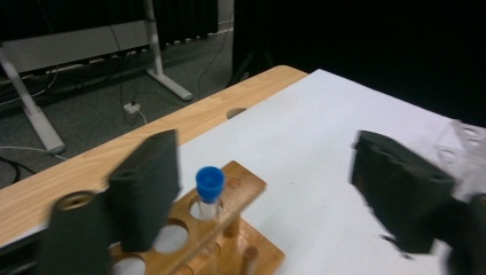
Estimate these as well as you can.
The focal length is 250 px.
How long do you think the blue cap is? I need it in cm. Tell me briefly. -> About 2.0 centimetres.
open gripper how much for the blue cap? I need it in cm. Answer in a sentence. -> I'd estimate 1.4 centimetres.
